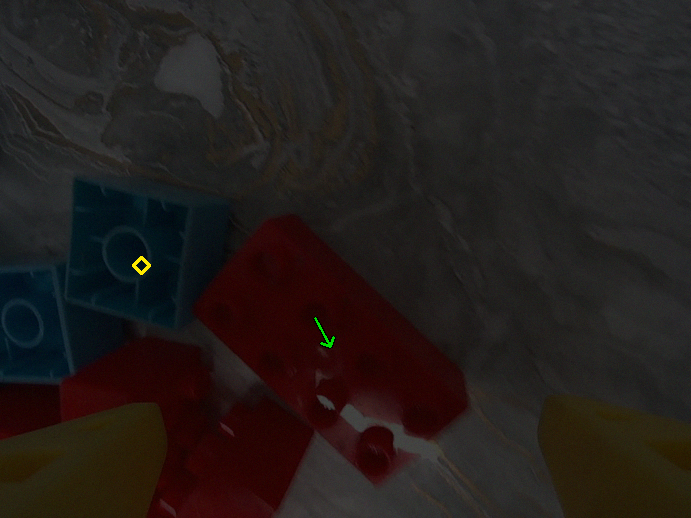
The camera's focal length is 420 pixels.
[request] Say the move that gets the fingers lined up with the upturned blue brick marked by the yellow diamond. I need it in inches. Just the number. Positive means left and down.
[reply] 2.0, -1.0
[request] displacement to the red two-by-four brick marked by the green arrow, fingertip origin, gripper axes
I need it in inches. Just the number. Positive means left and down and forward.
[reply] 0.2, -0.5, 0.4
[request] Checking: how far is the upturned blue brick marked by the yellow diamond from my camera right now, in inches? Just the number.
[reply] 4.1
